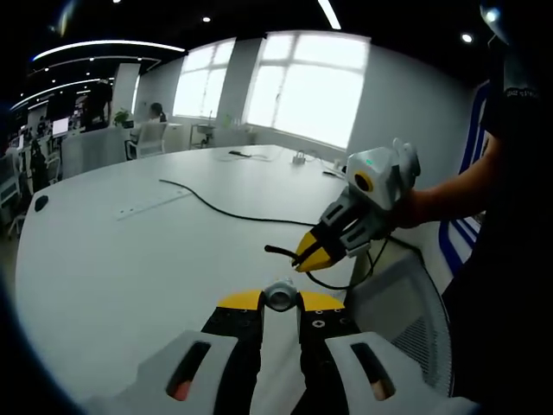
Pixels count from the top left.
(1) In terms of depth, which comes first from the camera: point (x=342, y=182) or point (x=302, y=211)?
Solution: point (x=302, y=211)
(2) In terms of depth, which comes first from the camera: point (x=290, y=90) or point (x=220, y=142)?
Solution: point (x=220, y=142)
(3) In terms of depth, which comes first from the camera: point (x=290, y=357) or point (x=212, y=330)?
Solution: point (x=212, y=330)
(4) distance from camera to point (x=329, y=114) in feet? Digits only.
Solution: 7.6
(5) Straight-line distance, point (x=329, y=114) to point (x=220, y=142) in feet? Digits only.
Solution: 5.3
(6) How far is point (x=290, y=90) located from point (x=212, y=330) in feet? Digits only.
Solution: 10.2
(7) Roughly how far is point (x=290, y=357) from point (x=342, y=182) in the actual scene in feet? Digits only.
Solution: 4.0
